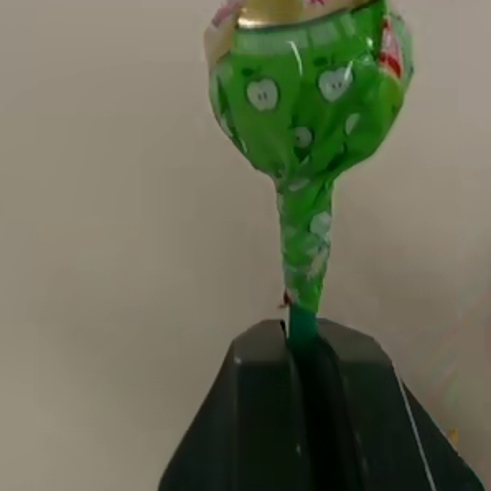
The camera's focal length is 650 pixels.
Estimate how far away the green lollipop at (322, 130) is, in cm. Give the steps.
True span: about 2.2 cm
Edge pixels: (248, 160), (404, 98)
Span in the image = sqrt((404 - 248)^2 + (160 - 98)^2) = 168 px
Distance from the camera = focal length * true span / span in the image = 650 * 2.2 / 168 = 8.5 cm
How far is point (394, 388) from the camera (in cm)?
7.2
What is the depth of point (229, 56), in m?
0.083
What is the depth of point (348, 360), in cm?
7.7
